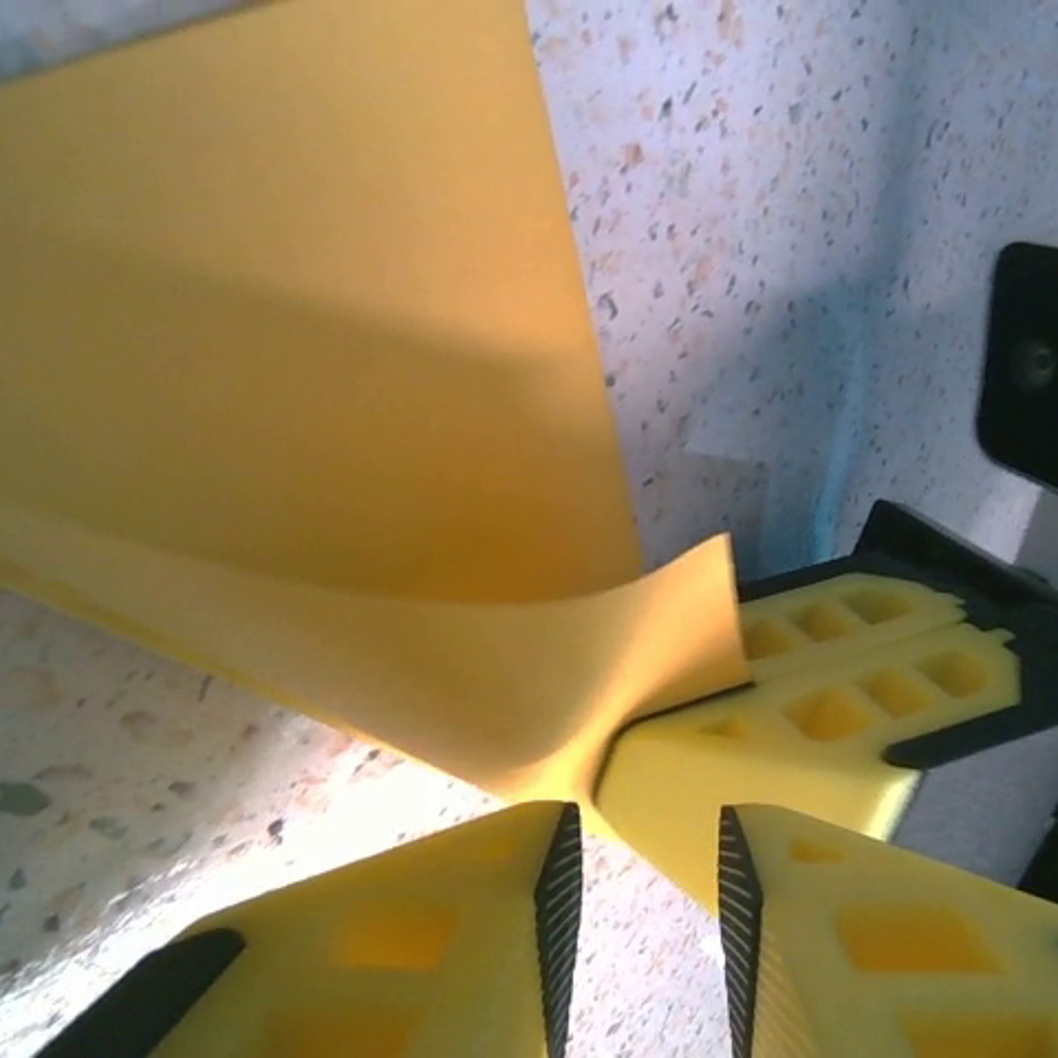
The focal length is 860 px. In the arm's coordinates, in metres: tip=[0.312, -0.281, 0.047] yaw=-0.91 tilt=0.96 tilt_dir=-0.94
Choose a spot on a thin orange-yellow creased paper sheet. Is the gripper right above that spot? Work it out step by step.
Thin orange-yellow creased paper sheet: pixel (274, 408)
Where the gripper would land: (497, 755)
Offset right in the picture ≈ -0.011 m
Offset up in the picture ≈ 0.046 m
Picture right, in the arm's axes = (cos(yaw), sin(yaw)) = (cos(-0.91), sin(-0.91)) = (0.614, -0.790)
Picture up, in the arm's axes = (-sin(yaw), cos(yaw)) = (0.790, 0.614)
Move = offset right · picture right + offset up · picture up = -0.011 · (0.614, -0.790) + 0.046 · (0.790, 0.614) = (0.030, 0.037) m
Target = tip + move = (0.312, -0.281) + (0.030, 0.037) = (0.342, -0.244) m
Distance to move = √(0.030² + 0.037²) = 0.048 m
Lined up (within 0.02 m)? 0.048 ≥ 0.02, so no
